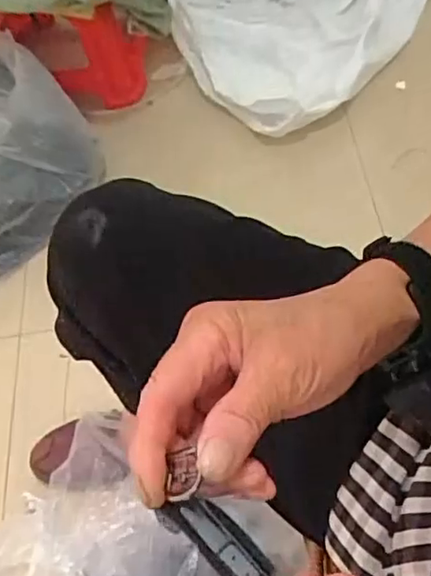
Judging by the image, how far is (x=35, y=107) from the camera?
1068 millimetres

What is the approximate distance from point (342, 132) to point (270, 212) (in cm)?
20.7

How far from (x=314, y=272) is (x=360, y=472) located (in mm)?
167

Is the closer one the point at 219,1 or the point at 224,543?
the point at 224,543

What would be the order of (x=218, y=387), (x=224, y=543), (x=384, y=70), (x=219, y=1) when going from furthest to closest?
(x=219, y=1) → (x=384, y=70) → (x=218, y=387) → (x=224, y=543)

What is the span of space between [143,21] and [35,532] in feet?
2.86

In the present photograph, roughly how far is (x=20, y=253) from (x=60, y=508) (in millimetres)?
560

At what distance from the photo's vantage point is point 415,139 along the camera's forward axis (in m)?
1.16

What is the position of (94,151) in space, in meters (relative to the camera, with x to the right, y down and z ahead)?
(-0.217, -0.246, 1.128)

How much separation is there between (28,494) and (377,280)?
697 millimetres

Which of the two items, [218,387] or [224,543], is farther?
[218,387]

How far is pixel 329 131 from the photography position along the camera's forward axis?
114.4 cm

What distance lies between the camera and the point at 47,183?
104.5 centimetres

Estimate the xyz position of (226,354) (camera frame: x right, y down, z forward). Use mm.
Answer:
(6, 30, 261)

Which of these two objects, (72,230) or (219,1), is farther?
(219,1)

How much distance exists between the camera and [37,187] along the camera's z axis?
1038 mm

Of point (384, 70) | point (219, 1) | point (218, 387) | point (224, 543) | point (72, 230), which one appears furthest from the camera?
point (219, 1)

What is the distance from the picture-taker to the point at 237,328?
26.2cm

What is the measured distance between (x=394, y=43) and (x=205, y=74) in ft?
1.38

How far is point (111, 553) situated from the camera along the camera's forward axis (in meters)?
0.56

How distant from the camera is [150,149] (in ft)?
3.89

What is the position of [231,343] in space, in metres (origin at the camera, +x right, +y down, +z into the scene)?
(0.008, 0.025, 0.260)

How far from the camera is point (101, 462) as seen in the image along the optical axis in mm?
579
